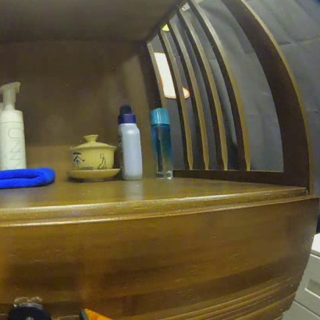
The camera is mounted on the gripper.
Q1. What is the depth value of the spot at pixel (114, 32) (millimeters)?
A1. The picture puts the spot at pixel (114, 32) at a depth of 512 mm.

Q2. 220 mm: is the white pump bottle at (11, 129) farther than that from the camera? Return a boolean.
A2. true

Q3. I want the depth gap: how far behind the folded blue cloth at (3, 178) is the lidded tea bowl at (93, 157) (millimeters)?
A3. Relative to the camera, the lidded tea bowl at (93, 157) is deeper than the folded blue cloth at (3, 178) by 91 mm.

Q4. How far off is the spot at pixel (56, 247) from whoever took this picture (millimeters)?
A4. From the viewpoint of this photo, the spot at pixel (56, 247) is 134 mm away.

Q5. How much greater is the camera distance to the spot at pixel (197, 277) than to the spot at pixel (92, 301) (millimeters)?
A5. The spot at pixel (197, 277) sits deeper in the scene than the spot at pixel (92, 301), by 34 mm.

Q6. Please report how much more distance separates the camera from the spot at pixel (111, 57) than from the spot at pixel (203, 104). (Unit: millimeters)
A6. The range offset of the spot at pixel (111, 57) beyond the spot at pixel (203, 104) is 99 mm.

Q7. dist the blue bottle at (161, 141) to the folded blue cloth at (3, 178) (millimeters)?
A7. A string stretched from the blue bottle at (161, 141) to the folded blue cloth at (3, 178) would measure 286 mm.

